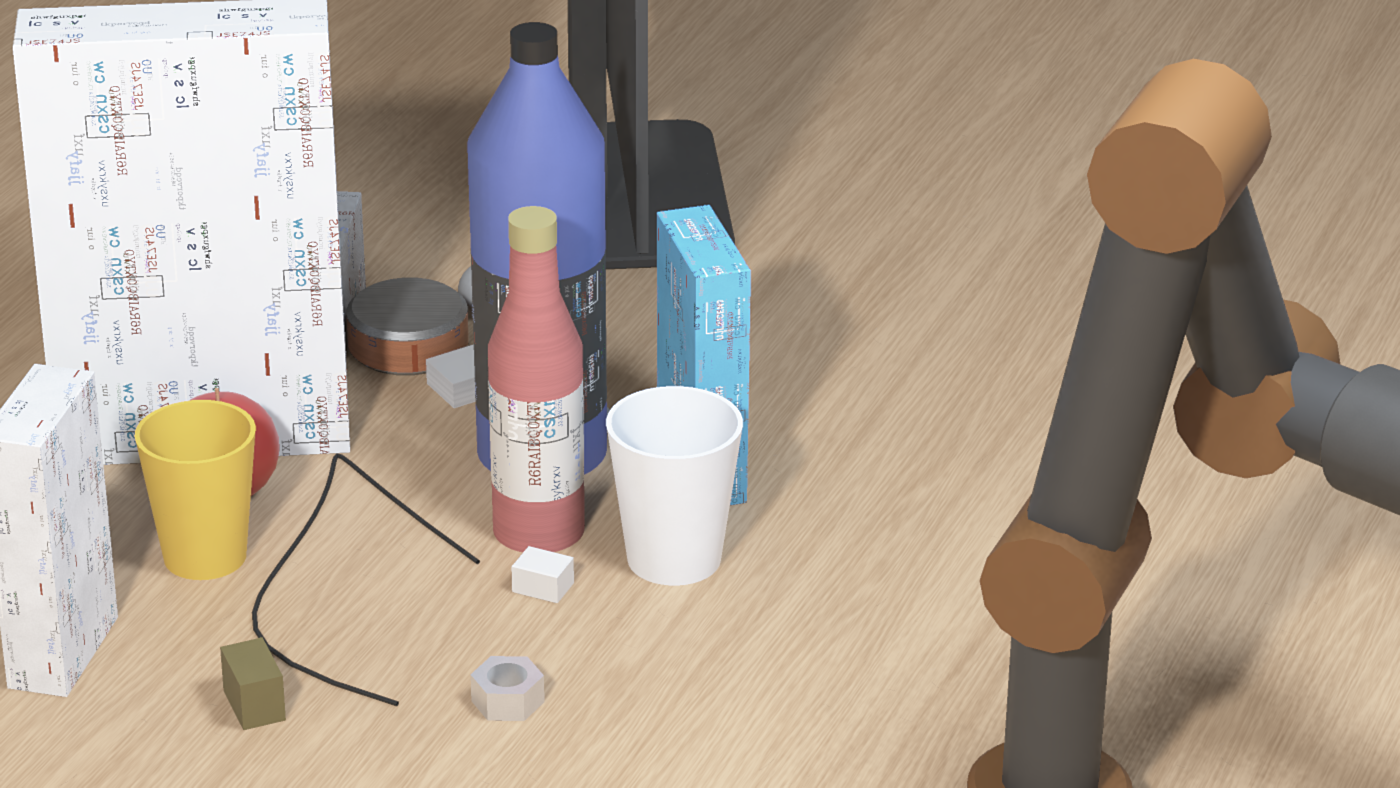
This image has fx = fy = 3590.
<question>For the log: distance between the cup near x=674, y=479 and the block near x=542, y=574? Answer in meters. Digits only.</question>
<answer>0.1</answer>
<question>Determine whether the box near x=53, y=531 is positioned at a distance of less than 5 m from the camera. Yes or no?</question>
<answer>yes</answer>
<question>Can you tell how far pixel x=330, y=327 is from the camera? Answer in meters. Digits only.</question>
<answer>2.4</answer>
